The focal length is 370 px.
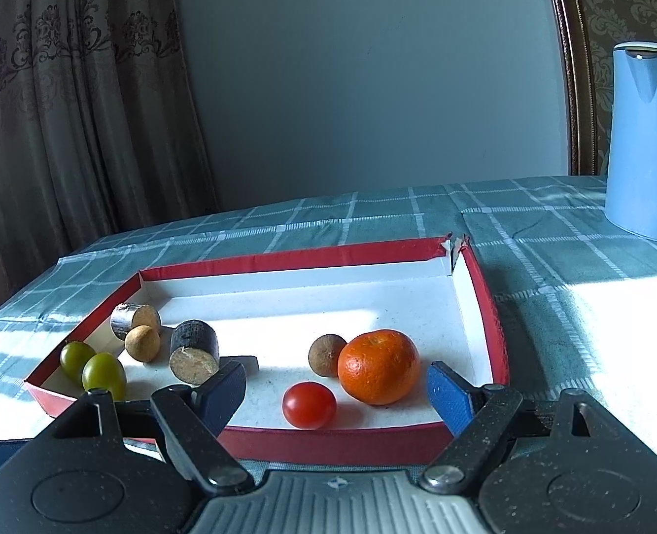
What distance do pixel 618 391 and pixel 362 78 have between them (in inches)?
41.66

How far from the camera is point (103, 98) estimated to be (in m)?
0.854

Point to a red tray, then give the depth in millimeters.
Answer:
(331, 442), 145 millimeters

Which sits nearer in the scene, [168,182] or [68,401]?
[68,401]

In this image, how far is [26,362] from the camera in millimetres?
284

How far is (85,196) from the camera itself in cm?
84.0

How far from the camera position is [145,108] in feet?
3.491

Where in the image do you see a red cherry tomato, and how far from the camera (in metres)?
(309, 405), 0.177 metres

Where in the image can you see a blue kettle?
(654, 143)

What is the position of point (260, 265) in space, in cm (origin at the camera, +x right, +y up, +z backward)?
(-6.2, 0.2, -33.2)

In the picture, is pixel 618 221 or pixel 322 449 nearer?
pixel 322 449

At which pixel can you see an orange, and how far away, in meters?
(379, 366), 0.181 meters

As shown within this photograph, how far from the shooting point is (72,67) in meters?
0.758

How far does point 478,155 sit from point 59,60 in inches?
47.92

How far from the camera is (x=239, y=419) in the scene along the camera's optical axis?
19.8cm

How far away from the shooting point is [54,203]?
0.791m

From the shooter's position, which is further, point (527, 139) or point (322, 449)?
point (527, 139)

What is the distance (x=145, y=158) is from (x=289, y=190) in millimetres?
526

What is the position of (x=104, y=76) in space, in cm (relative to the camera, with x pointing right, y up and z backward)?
(-66.3, 56.8, -83.7)

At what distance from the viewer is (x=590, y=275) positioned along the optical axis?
0.260 m

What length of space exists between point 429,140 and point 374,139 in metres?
0.169
